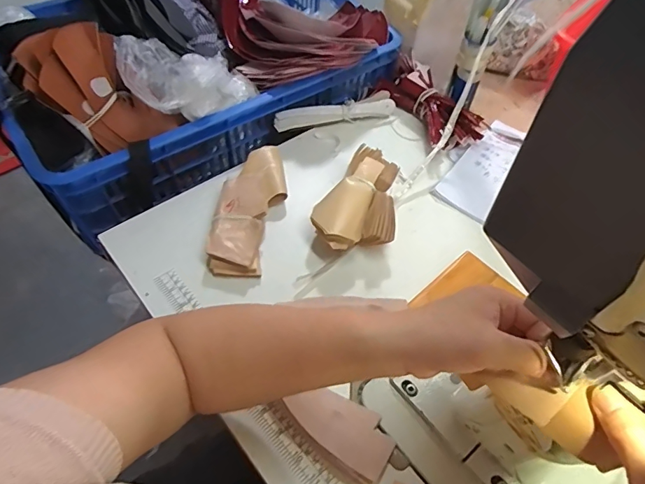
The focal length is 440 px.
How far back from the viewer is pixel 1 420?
231 millimetres

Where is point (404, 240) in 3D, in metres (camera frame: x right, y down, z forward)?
(0.108, -0.002, 0.578)

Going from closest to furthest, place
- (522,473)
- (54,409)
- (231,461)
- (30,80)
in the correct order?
(54,409) → (522,473) → (30,80) → (231,461)

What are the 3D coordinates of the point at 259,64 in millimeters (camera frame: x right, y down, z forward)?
(-95, -269, 667)

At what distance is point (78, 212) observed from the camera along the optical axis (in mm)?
577

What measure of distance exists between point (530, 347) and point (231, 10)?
672 millimetres

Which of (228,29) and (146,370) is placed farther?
(228,29)

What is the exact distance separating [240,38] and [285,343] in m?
0.582

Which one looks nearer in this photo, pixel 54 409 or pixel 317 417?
pixel 54 409

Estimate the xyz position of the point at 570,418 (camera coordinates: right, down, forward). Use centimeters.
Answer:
(15.2, 10.8, 27.0)

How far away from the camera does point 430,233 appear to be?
0.591m

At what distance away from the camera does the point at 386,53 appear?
720 millimetres

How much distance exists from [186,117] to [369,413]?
1.440 feet

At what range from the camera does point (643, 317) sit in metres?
0.156

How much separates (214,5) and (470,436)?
765mm

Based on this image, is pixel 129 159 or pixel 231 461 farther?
pixel 231 461

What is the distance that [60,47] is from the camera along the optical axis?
1.611ft

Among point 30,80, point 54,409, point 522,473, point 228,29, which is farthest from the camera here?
point 228,29

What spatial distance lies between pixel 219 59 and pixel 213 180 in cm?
18.0

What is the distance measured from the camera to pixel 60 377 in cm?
29.1

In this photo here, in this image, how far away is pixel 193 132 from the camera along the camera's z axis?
1.920ft

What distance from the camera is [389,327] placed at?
0.994ft

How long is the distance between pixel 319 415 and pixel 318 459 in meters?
0.039
